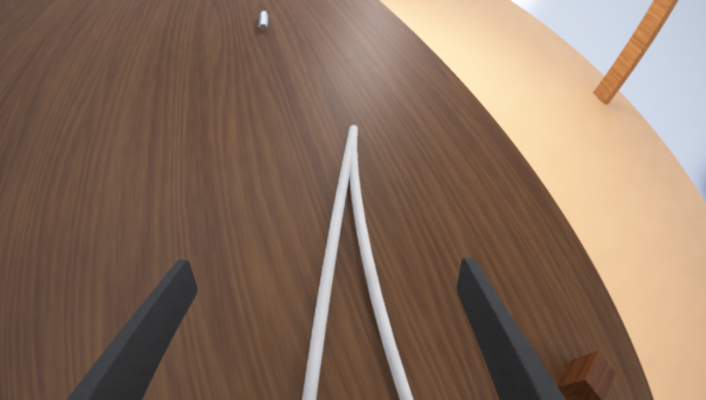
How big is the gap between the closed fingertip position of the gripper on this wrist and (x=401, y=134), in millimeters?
166

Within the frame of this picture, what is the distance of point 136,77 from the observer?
0.720 feet

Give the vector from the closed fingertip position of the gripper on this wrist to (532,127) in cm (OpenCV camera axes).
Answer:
(100.7, -43.0, 147.1)

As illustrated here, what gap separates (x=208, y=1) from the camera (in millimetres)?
332

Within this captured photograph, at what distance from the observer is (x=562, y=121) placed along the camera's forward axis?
1.760m

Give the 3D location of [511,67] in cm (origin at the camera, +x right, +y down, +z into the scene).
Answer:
(117.9, -98.7, 206.0)

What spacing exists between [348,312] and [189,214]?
10.0cm

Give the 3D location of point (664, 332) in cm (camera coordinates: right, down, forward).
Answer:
(150.0, 63.5, 93.5)

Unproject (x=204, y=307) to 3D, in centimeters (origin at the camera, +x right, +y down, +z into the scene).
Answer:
(-7.0, 5.1, 13.5)

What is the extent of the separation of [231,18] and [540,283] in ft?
1.281

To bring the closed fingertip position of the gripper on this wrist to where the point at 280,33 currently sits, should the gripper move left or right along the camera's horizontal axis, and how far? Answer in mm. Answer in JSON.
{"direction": "left", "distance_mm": 66}

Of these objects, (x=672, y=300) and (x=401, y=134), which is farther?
(x=672, y=300)

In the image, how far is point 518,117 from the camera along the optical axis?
5.219 feet

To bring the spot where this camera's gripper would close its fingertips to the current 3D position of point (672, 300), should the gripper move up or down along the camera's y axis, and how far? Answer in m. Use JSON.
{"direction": "down", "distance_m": 0.517}

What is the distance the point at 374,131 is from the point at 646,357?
1.538 meters

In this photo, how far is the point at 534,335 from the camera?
16.3 centimetres

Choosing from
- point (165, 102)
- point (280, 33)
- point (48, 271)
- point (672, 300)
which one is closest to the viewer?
point (48, 271)

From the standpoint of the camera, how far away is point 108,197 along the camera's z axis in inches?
6.04

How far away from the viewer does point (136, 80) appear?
21.7 cm

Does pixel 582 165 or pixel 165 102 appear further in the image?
pixel 582 165

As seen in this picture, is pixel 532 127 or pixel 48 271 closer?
pixel 48 271

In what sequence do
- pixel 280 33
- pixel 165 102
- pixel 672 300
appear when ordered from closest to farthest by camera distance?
pixel 165 102 < pixel 280 33 < pixel 672 300

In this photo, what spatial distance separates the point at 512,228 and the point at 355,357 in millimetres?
143

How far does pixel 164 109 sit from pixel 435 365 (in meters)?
0.242

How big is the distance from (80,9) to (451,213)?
0.544 metres

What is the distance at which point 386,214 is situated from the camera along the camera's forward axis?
0.631 ft

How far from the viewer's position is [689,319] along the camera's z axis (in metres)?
1.020
